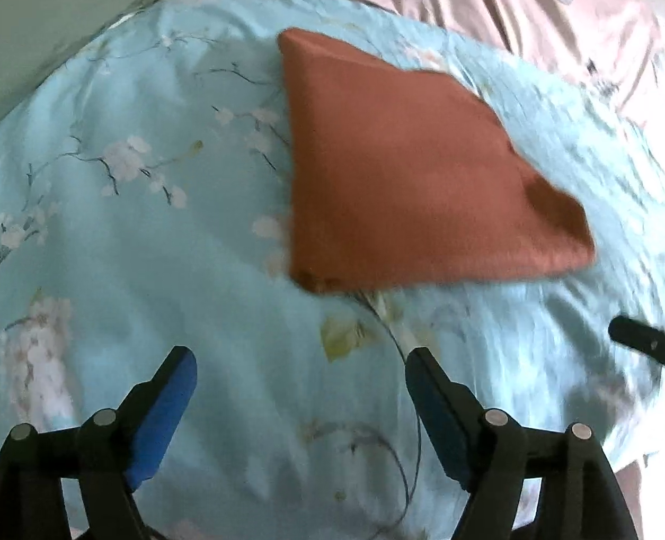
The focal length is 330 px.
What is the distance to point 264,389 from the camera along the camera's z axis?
14.1 cm

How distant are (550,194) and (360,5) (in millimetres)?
475

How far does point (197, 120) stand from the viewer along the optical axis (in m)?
0.244

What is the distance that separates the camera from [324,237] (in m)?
0.171

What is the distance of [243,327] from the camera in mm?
154

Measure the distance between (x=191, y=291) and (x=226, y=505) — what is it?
0.355 ft

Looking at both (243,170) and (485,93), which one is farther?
(485,93)

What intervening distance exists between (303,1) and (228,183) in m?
0.456

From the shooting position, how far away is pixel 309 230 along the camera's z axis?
17.3cm

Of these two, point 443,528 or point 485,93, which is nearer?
point 443,528

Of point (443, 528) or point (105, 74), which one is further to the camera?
point (105, 74)

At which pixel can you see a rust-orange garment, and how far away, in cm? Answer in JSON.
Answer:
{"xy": [403, 172], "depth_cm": 19.6}

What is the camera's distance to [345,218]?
6.87 inches

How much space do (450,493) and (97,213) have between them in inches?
10.49

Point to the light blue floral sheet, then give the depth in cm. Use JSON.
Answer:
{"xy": [122, 225], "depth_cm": 17.3}

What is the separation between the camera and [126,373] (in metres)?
0.127

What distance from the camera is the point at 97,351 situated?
0.128 m

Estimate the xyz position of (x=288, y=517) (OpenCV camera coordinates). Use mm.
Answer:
(-16, 110, 115)

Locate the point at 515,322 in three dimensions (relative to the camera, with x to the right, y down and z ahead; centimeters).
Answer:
(12.2, 3.5, 19.2)
